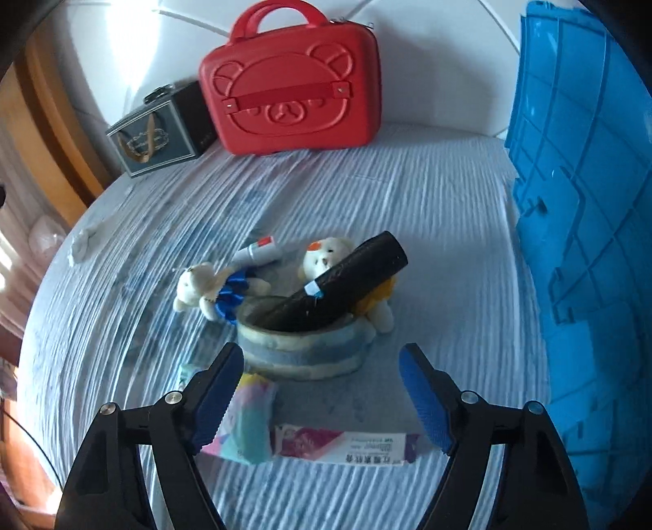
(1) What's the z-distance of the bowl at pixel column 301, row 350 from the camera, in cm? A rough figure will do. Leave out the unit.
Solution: 17
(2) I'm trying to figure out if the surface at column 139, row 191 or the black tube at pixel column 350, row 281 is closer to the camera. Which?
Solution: black tube at pixel column 350, row 281
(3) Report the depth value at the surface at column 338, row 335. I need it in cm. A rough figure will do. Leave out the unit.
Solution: 18
